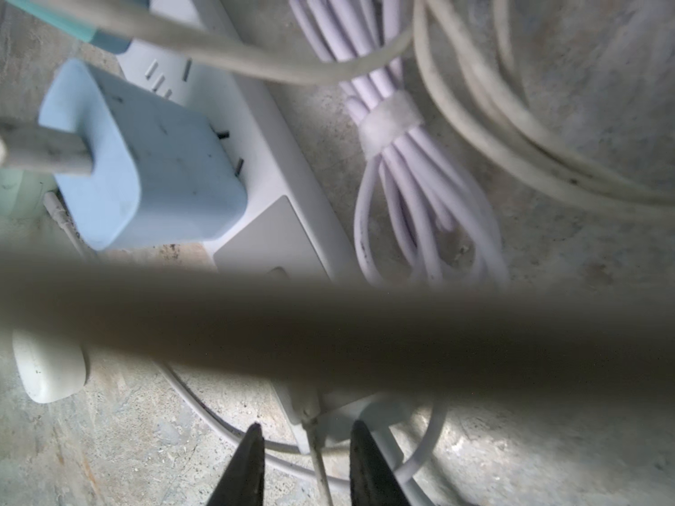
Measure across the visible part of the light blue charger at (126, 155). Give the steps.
True size ≈ 4.8 cm
Edges: (59, 186), (207, 120)
Apparent size = √((207 - 59)² + (186 - 120)²) = 162 px
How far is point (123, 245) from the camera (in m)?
0.08
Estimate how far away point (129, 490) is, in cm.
21.3
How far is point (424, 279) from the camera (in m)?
0.10
